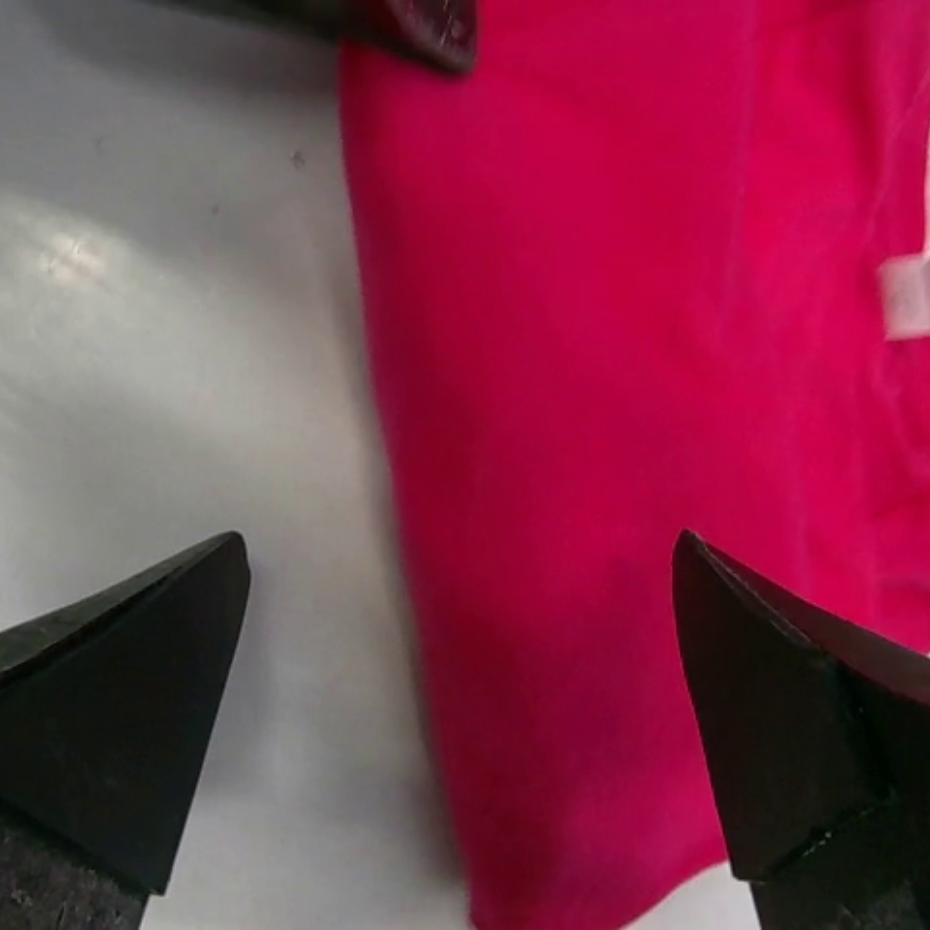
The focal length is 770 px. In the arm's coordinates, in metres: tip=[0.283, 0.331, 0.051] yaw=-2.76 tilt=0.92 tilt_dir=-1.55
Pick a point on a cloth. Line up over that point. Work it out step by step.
Cloth: at (628, 231)
Going straight down, the gripper lands at: (410, 538)
Error right in the picture ≈ 0.053 m
Error up in the picture ≈ 0.073 m
Picture right, in the arm's axes = (cos(yaw), sin(yaw)) = (cos(-2.76), sin(-2.76)) = (-0.928, -0.372)
Picture up, in the arm's axes = (-sin(yaw), cos(yaw)) = (0.372, -0.928)
Move = error right · picture right + error up · picture up = 0.053 · (-0.928, -0.372) + 0.073 · (0.372, -0.928) = (-0.022, -0.087) m
New position = tip + move = (0.283, 0.331) + (-0.022, -0.087) = (0.261, 0.244) m
Length of the move = √((-0.022)² + (-0.087)²) = 0.090 m
Lined up before the move (within 0.02 m)? 0.090 ≥ 0.02, so no
